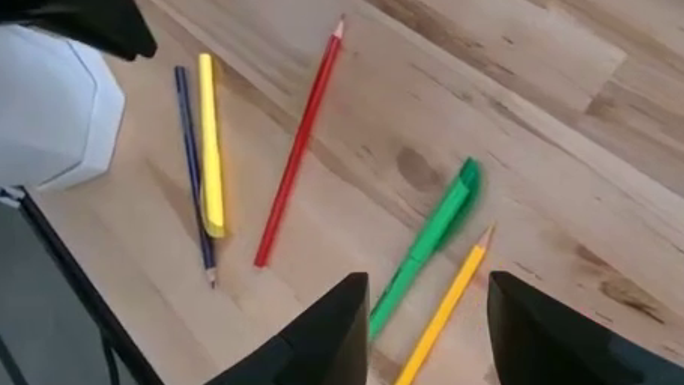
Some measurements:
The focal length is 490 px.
Input: how far pixel (429, 194) from the green marker located at (427, 244)
Output: Approx. 2.9 centimeters
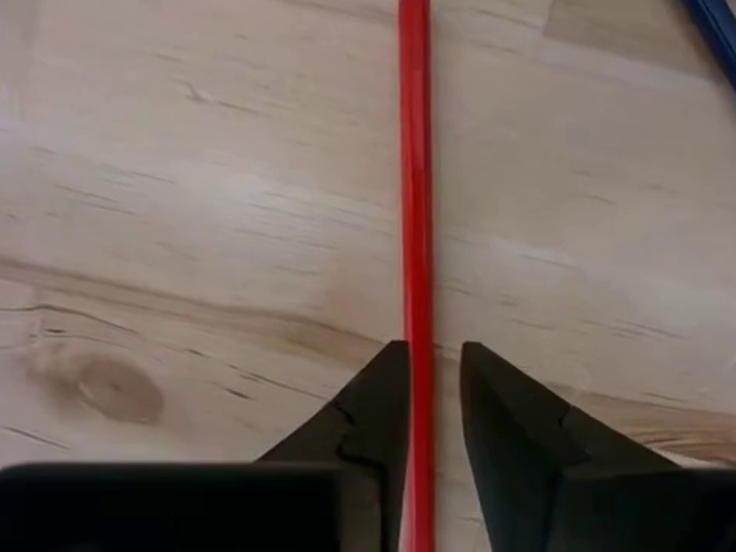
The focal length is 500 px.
Input: how far the thin red pencil located at (416, 183) from pixel (112, 75)
Output: Approx. 8.3 centimeters
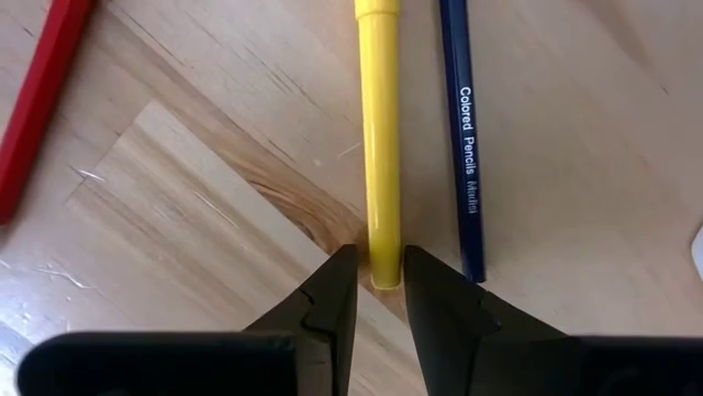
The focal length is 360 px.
Input: how far the red pencil located at (38, 105) from pixel (171, 209)
Output: Approx. 4.5 centimeters
